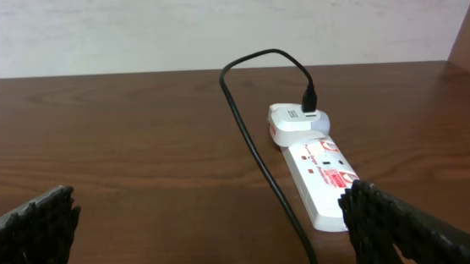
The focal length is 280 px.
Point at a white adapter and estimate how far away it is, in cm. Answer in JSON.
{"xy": [324, 174], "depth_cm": 29.3}
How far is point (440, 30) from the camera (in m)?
0.582
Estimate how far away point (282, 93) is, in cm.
50.0
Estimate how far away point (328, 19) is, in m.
0.569
